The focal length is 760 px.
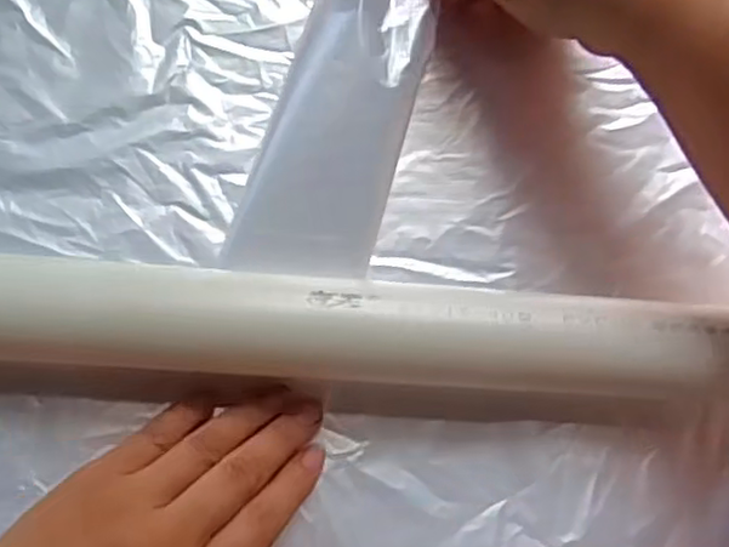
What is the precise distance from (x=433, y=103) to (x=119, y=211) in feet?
0.46

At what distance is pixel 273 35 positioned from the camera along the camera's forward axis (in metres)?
0.33

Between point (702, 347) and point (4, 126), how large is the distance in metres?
0.29

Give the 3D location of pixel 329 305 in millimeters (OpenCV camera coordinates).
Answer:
(-14, 12, 277)

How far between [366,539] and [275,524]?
0.05 meters

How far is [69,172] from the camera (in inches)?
11.99

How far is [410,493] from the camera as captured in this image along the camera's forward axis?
0.31m

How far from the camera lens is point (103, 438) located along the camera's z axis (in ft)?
0.95

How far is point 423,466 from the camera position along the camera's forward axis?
12.25 inches

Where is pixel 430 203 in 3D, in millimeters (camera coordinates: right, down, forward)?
(27, -29, 331)

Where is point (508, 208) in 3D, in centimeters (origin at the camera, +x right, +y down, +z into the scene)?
(6.0, -2.7, 33.5)

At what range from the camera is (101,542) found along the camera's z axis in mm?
243

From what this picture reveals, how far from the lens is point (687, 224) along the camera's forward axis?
35.0cm

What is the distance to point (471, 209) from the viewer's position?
331 mm

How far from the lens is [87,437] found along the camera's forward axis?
0.29 m

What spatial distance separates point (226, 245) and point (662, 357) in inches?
6.89
